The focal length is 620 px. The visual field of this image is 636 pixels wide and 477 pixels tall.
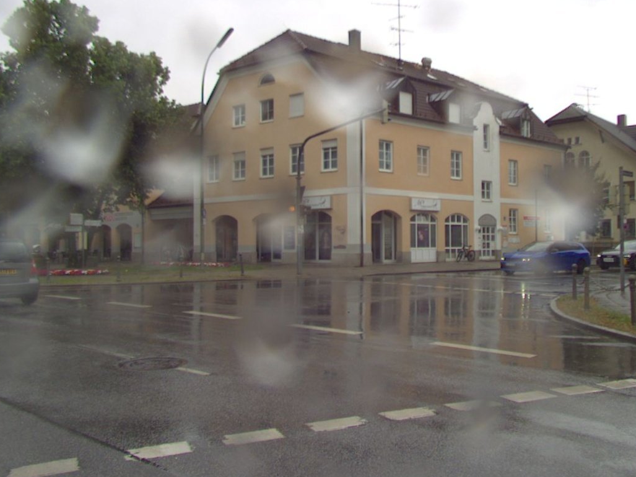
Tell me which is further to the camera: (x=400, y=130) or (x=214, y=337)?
(x=214, y=337)

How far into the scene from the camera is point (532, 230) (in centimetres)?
4173

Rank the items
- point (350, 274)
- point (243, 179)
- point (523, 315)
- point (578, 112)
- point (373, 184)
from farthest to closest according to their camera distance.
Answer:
point (578, 112), point (523, 315), point (243, 179), point (373, 184), point (350, 274)

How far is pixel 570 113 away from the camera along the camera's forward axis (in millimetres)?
58555

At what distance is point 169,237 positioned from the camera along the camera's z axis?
1999 inches

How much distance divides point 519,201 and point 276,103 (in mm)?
17484

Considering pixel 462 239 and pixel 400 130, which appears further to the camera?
pixel 462 239

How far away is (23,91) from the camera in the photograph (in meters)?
30.5

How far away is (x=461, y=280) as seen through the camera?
36.6 meters

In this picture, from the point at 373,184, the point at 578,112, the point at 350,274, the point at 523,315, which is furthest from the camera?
the point at 578,112

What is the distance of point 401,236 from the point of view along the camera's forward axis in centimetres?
3346

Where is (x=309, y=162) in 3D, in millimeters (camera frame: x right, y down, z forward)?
(-415, -3999, 33275)

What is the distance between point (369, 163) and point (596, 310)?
66.5 feet

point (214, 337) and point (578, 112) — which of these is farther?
point (578, 112)

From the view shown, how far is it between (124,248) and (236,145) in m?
16.3

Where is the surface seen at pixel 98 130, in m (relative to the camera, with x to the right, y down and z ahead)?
(-10.29, -4.93, 29.09)

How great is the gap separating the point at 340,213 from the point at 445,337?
10.0 meters

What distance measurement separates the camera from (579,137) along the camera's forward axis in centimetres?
5830

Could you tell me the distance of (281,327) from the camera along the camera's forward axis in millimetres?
34381

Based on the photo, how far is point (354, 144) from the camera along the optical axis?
103 feet

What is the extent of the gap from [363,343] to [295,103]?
43.3ft

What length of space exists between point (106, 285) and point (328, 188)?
13199mm

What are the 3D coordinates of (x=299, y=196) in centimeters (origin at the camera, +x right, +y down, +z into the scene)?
(-99, -222, 3373)
